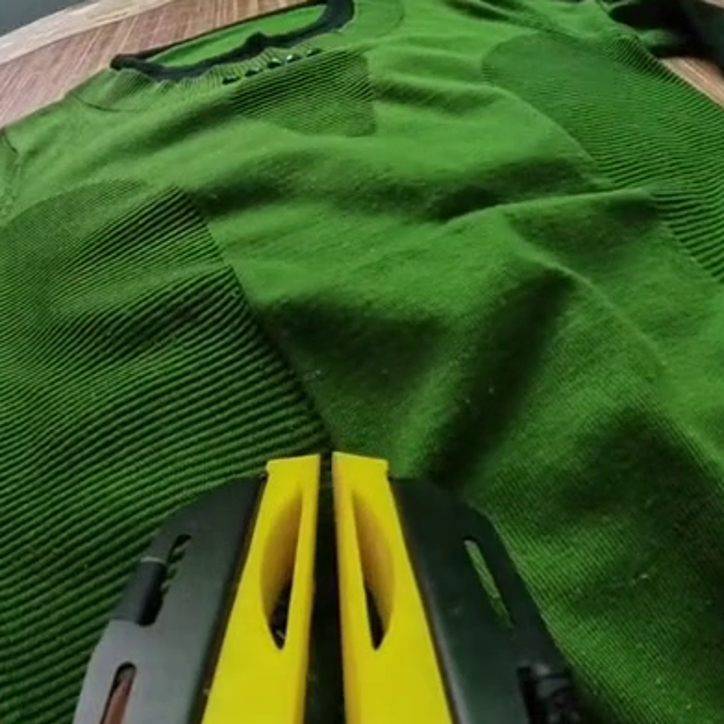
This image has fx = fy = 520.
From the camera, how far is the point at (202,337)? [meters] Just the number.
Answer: 0.208
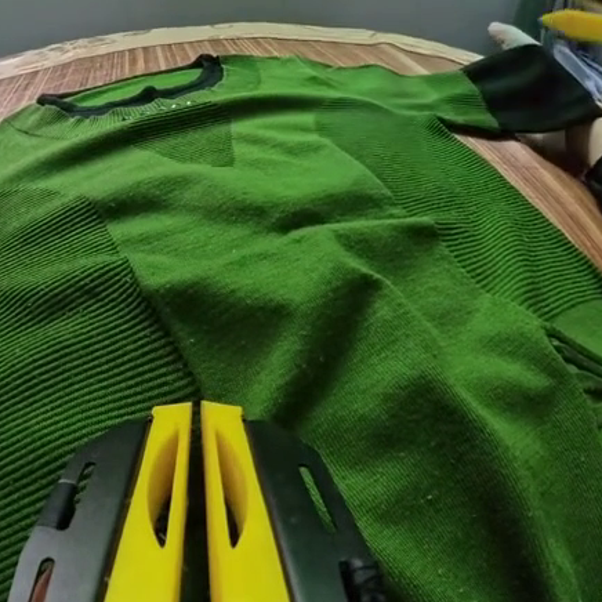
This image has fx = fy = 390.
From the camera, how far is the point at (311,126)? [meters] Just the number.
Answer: 0.378
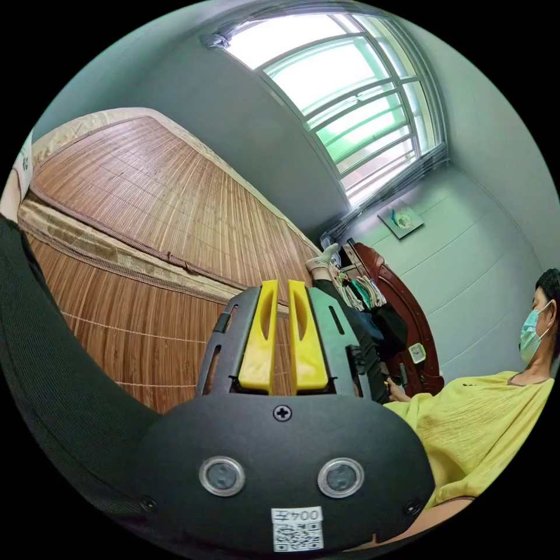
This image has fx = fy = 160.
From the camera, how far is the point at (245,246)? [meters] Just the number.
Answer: 0.469
